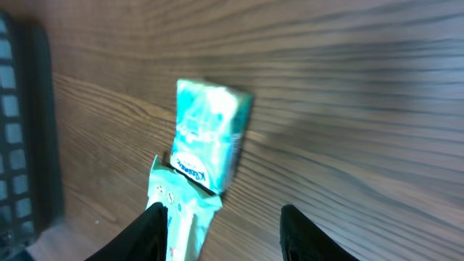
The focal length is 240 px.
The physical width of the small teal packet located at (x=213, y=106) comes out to 1.9in.
